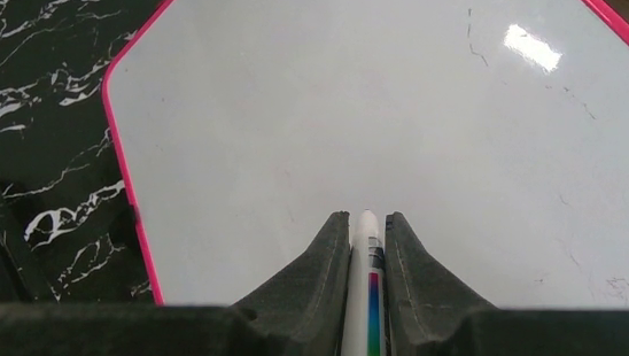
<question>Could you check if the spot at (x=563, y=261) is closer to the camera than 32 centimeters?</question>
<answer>yes</answer>
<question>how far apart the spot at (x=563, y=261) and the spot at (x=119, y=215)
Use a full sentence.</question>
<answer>Between the spot at (x=563, y=261) and the spot at (x=119, y=215), the distance is 313 millimeters.</answer>
